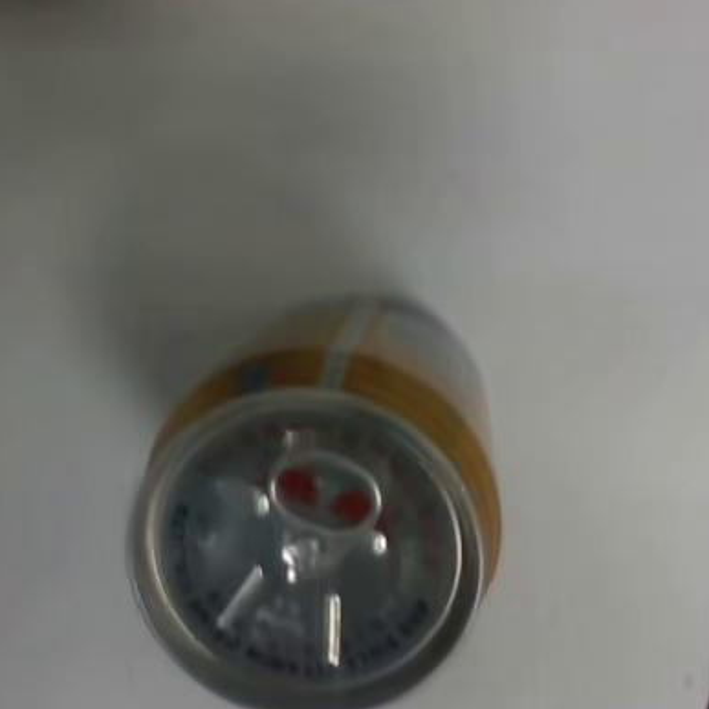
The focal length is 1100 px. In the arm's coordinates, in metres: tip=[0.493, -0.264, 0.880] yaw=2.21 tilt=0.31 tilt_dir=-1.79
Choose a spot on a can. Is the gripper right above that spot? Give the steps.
Can: pixel (310, 513)
Spot straight below the gripper: (361, 503)
Gap right in the image ≈ -0.009 m
Gap up in the image ≈ -0.002 m
Image right, in the arm's axes = (cos(yaw), sin(yaw)) = (cos(2.21), sin(2.21)) = (-0.597, 0.803)
Image up, in the arm's axes = (-sin(yaw), cos(yaw)) = (-0.803, -0.597)
Move = gap right × image right + gap up × image up = -0.009 × (-0.597, 0.803) + (-0.002) × (-0.803, -0.597) = (0.007, -0.006) m
Target = tip + move = (0.493, -0.264) + (0.007, -0.006) = (0.500, -0.270) m
Length of the move = √(0.007² + (-0.006)²) = 0.009 m
Lined up (within 0.02 m)? 0.009 < 0.02, so yes
